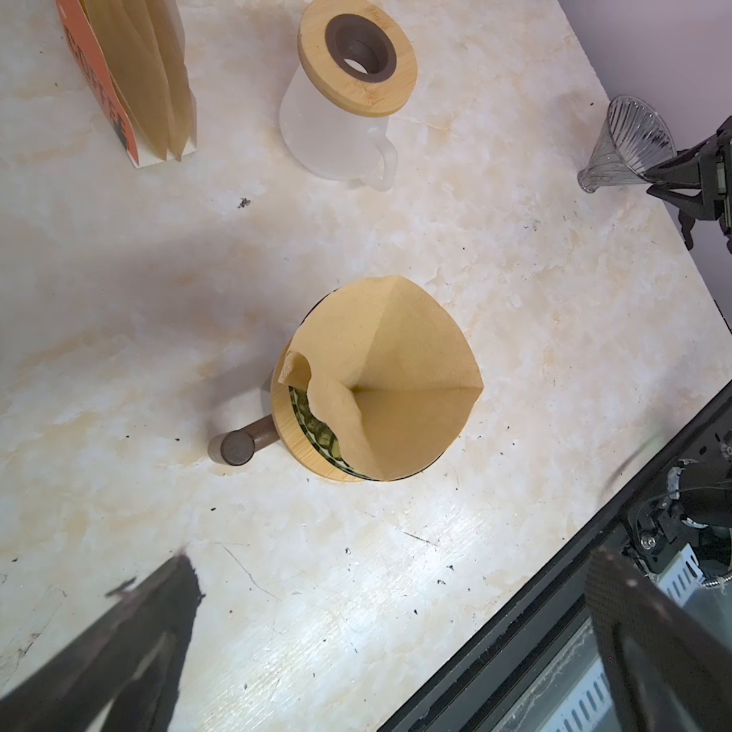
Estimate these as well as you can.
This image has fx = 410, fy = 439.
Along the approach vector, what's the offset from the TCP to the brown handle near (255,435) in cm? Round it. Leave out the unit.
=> 14
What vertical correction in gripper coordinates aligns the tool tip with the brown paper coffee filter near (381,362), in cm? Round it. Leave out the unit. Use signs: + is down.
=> 3
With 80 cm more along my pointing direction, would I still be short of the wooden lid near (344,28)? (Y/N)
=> N
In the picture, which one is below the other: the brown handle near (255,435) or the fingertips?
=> the fingertips
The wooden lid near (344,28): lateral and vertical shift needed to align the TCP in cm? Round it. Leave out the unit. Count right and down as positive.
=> (-3, -16)
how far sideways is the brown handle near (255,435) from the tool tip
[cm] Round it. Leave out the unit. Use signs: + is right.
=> -8
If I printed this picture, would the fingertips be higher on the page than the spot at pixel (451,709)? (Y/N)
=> Y
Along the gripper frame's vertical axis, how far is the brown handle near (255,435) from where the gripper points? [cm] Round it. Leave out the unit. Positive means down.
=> 7
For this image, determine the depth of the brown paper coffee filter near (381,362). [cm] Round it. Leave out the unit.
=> 25
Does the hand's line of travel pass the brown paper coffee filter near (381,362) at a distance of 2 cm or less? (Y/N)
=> N
